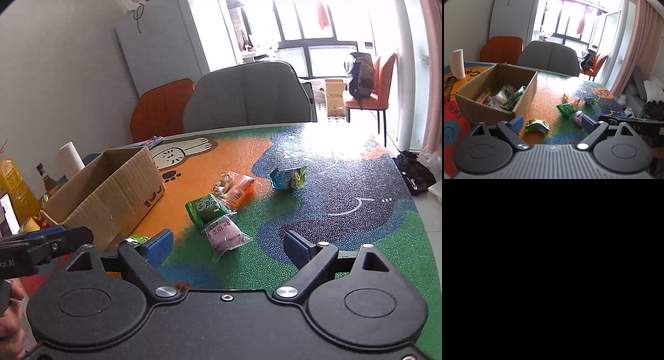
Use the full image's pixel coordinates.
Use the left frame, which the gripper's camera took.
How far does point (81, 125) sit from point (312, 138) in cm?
107.9

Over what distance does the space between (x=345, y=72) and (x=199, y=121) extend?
290.2cm

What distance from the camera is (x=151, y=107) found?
3.419 feet

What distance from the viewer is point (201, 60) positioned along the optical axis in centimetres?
91.3

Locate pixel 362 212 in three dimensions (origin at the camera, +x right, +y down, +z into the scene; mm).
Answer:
(181, 40, 231)

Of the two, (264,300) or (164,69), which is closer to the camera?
(264,300)

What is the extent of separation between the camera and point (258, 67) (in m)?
0.669

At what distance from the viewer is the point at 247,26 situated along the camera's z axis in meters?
2.474

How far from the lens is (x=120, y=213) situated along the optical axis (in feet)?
0.963

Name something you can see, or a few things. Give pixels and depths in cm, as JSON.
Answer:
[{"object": "orange chair", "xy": [160, 108], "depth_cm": 103.3}, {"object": "grey chair", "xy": [248, 93], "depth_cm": 71.7}]

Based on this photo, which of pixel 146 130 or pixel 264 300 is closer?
pixel 264 300

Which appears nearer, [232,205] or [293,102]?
[232,205]

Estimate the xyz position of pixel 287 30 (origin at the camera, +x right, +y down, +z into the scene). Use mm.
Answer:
(900, -2264, 2352)

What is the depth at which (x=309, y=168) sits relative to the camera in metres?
0.342

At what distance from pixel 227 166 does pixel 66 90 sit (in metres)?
1.001

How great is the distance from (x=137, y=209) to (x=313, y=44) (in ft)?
10.586

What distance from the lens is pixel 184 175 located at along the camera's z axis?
1.411 ft

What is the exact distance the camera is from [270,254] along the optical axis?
22.7 cm
